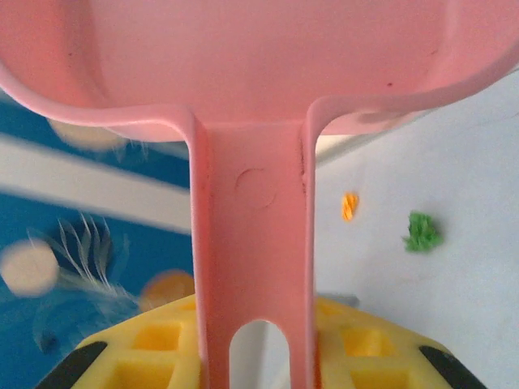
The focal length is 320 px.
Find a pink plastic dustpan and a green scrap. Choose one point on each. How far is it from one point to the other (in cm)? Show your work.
Pink plastic dustpan: at (246, 80), depth ≈ 10.6 cm
Green scrap: at (424, 238), depth ≈ 46.7 cm
Gap across the image ≈ 27.0 cm
Depth gap = 46.7 - 10.6 = 36.1 cm
Straight-line distance = √(gap across the image² + depth gap²) = √(27.0² + 36.1²) = 45.1 cm
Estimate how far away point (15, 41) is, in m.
0.082
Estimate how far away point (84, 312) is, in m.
0.706
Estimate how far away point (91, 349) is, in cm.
5.9
